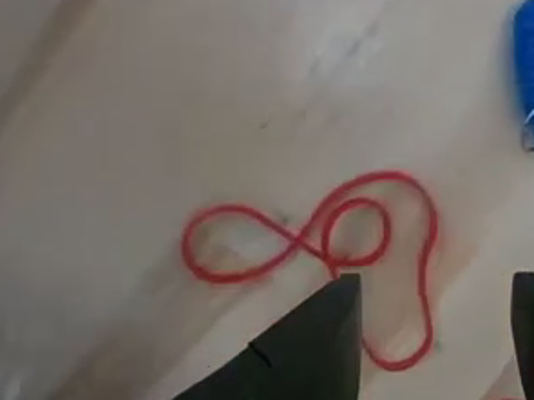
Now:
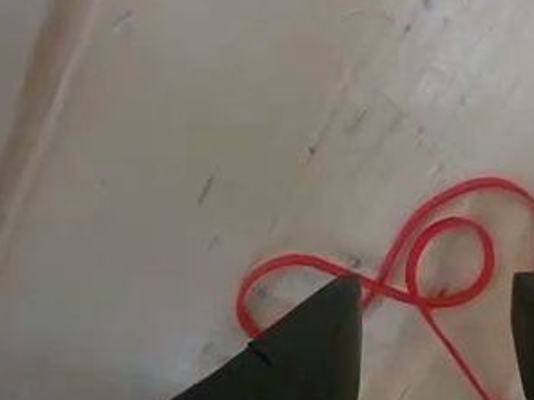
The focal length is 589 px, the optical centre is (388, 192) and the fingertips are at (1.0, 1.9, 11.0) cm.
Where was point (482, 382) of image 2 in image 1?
[367, 337]
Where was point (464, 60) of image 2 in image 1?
[391, 81]
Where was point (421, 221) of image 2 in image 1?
[338, 197]
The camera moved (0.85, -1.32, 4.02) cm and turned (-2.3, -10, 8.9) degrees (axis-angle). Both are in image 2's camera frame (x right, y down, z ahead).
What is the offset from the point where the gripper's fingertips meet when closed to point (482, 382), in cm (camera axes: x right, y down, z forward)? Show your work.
In image 1: (367, 337)
Lens distortion: small
Without the rotation = (367, 337) rotated by (2.3, 10, -8.9) degrees = (491, 307)
Disparity in y = 307 - 382 = -75 px
Pixels from centre = 307 - 192 = 115 px
Depth = (focal length · move down - pixels from centre · move ahead) / disparity = (589 · (-1.32) - 115 · 4.02) / (-75) = (-777.48 - 462.3) / (-75) = -1239.78 / (-75) = 16.5 cm
Right of the camera = (x - centre x) · depth / focal length = (482 - 388) · 16.5 / 589 = 2.6 cm
Down from the camera = (y - centre y) · depth / focal length = (382 - 192) · 16.5 / 589 = 5.3 cm
From the fingertips = (right, down, depth) - fingertips = (2.6, 5.3, 16.5) - (1.0, 1.9, 11.0) = (1.6, 3.4, 5.5) cm
Between the fingers? no
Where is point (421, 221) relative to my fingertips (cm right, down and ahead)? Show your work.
In image 1: (338, 197)
Lens distortion: small
Without the rotation = (338, 197) rotated by (2.3, 10, -8.9) degrees = (440, 173)
Disparity in y = 173 - 221 = -48 px
Pixels from centre = 173 - 192 = -19 px
Depth = (focal length · move down - pixels from centre · move ahead) / disparity = (589 · (-1.32) - (-19) · 4.02) / (-48) = (-777.48 - (-76.38)) / (-48) = -701.1 / (-48) = 14.6 cm
Right of the camera = (x - centre x) · depth / focal length = (421 - 388) · 14.6 / 589 = 0.8 cm
Down from the camera = (y - centre y) · depth / focal length = (221 - 192) · 14.6 / 589 = 0.7 cm
From the fingertips = (right, down, depth) - fingertips = (0.8, 0.7, 14.6) - (1.0, 1.9, 11.0) = (-0.2, -1.2, 3.6) cm
Between the fingers? no
